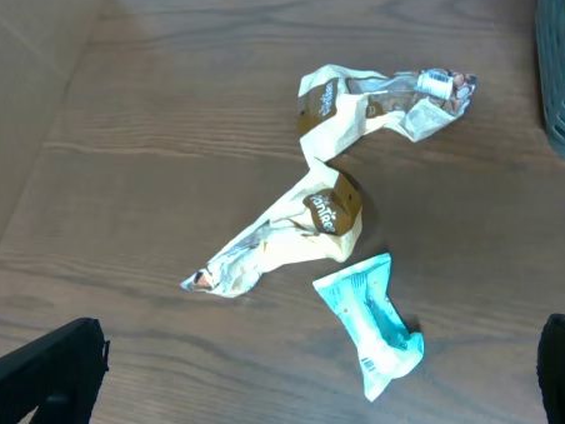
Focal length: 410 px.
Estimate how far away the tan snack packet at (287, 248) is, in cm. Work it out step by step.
Actual size ~ 17.3 cm
Opposite edges: (237, 295), (352, 189)
Size in the image = sqrt((352 - 237)**2 + (295 - 189)**2) = 156 px
Depth = focal length * actual size / size in the image = 410 * 17.3 / 156 = 45.5 cm
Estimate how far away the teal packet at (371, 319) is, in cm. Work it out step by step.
Actual size ~ 11.4 cm
Opposite edges: (350, 266), (396, 378)
Size in the image = sqrt((396 - 350)**2 + (378 - 266)**2) = 121 px
Depth = focal length * actual size / size in the image = 410 * 11.4 / 121 = 38.6 cm
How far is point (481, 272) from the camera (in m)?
0.418
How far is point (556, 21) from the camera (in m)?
0.373
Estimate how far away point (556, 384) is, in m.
0.089
